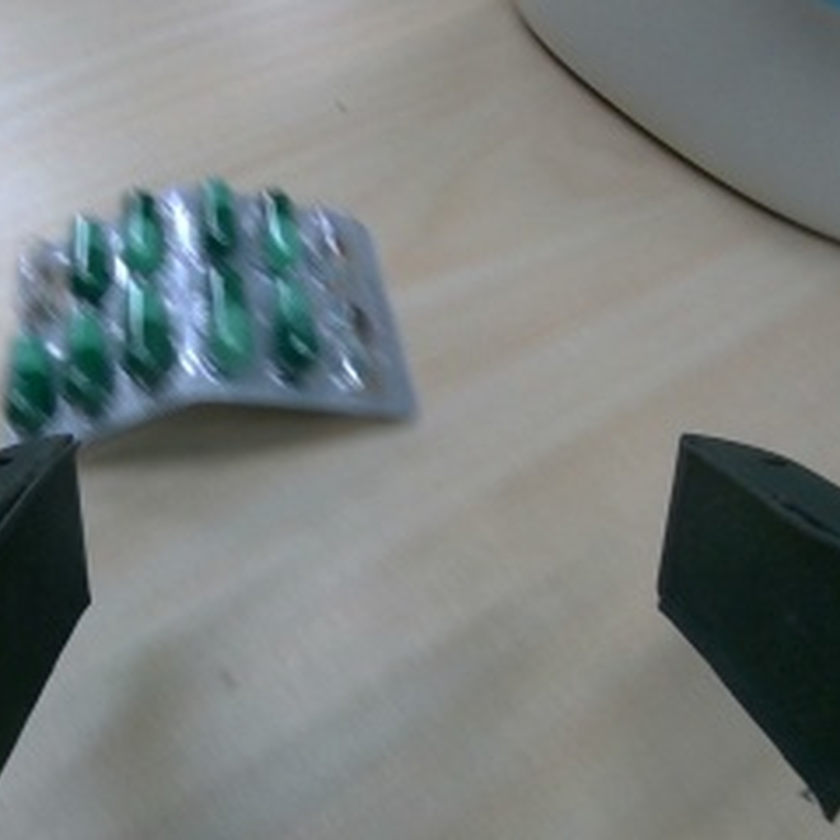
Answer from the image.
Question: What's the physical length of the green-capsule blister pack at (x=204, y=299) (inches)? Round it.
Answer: 3 in.

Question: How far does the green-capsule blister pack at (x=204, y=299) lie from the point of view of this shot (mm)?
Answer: 142 mm.

